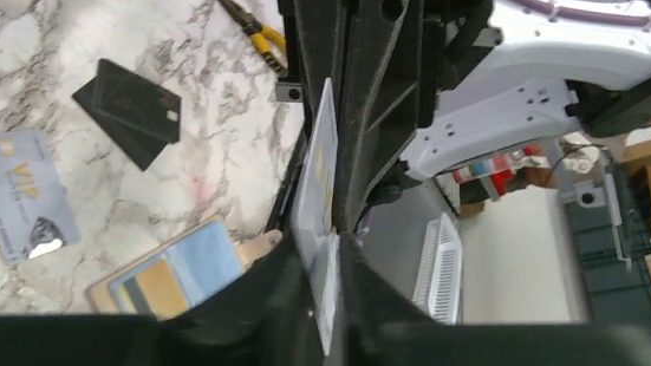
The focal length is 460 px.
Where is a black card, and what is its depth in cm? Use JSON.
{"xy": [128, 98], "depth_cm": 42.0}
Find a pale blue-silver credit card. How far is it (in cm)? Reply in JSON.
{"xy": [10, 167], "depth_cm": 31.9}
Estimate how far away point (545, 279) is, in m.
2.497
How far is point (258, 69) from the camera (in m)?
0.615
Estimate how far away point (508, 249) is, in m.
2.694
